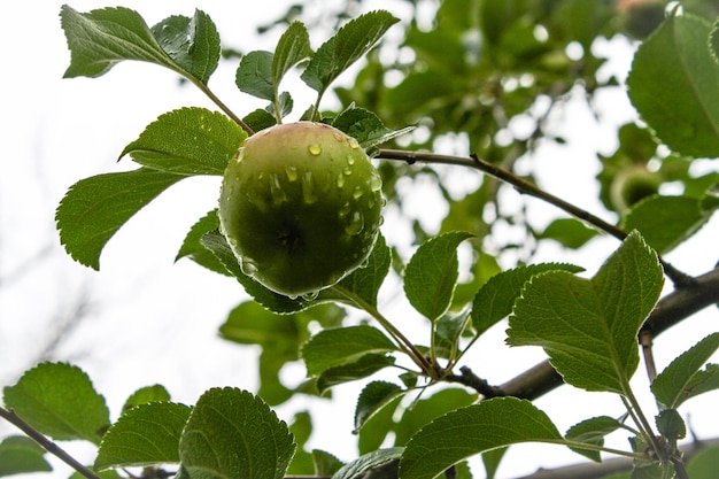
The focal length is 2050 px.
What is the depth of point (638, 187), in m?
1.397
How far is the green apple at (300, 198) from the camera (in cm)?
72.2
